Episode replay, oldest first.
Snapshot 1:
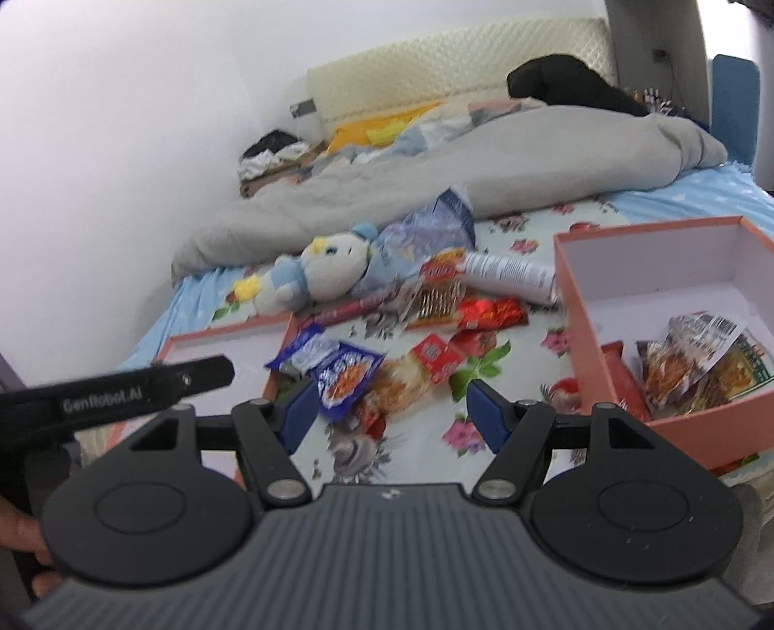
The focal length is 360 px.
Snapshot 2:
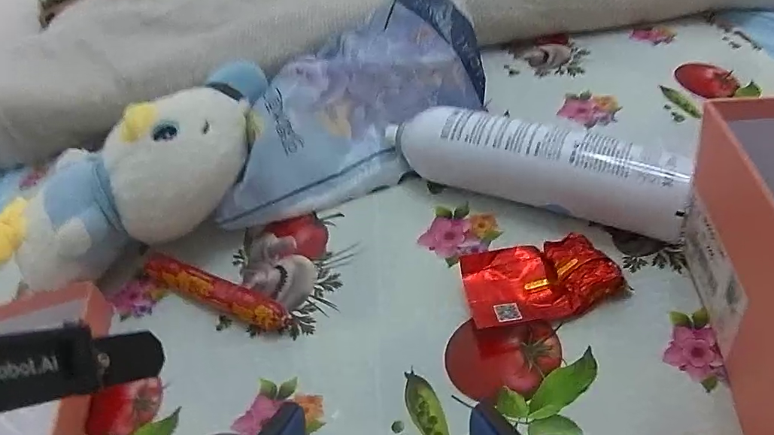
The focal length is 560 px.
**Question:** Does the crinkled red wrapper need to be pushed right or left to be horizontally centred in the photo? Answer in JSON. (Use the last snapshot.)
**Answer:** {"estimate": "left"}

